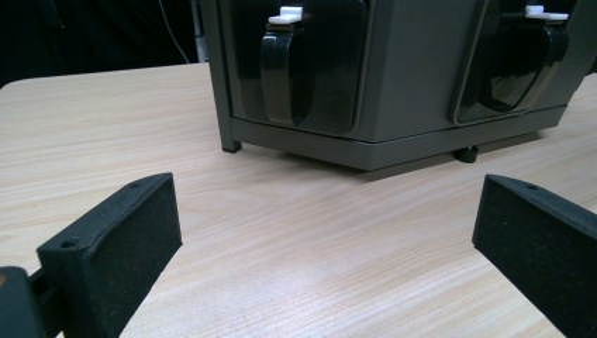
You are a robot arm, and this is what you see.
**Question:** How far is it from the surface at (455, 93) over to the grey machine at pixel (393, 69)?
[A] 0.039 m [B] 0.021 m
**Answer:** A

**Question:** How far is it from the surface at (590, 185) over to the surface at (354, 261)?
[A] 0.018 m [B] 0.068 m [C] 0.132 m [D] 0.035 m
**Answer:** C

**Question:** How far is it from the surface at (249, 200) over to the surface at (448, 97)?
[A] 0.201 m [B] 0.142 m [C] 0.100 m [D] 0.286 m
**Answer:** C

**Question:** How far is it from the surface at (290, 273) over to the surface at (524, 155)?
[A] 0.078 m [B] 0.155 m
**Answer:** B

**Question:** is the grey machine at pixel (393, 69) closer than 0.2 m to the camera
[A] No [B] Yes
**Answer:** B

**Question:** distance camera the surface at (354, 261)
[A] 0.066 m [B] 0.106 m
**Answer:** B

